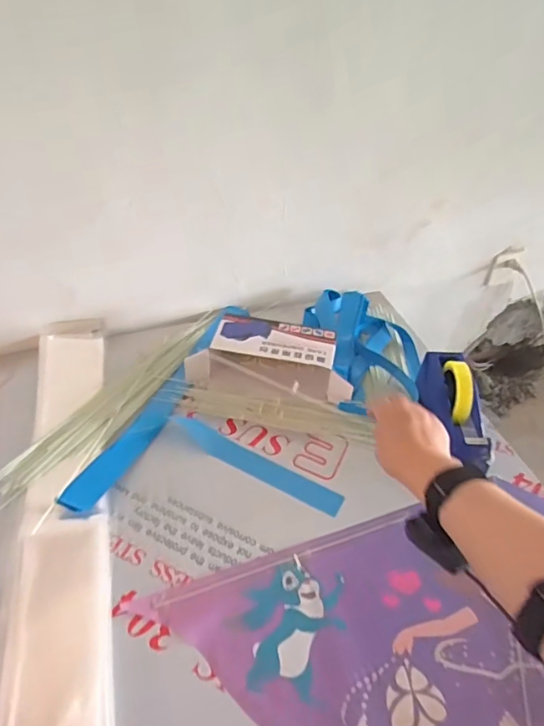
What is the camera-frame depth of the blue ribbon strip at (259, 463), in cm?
78.9
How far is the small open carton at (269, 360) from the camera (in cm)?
91.6
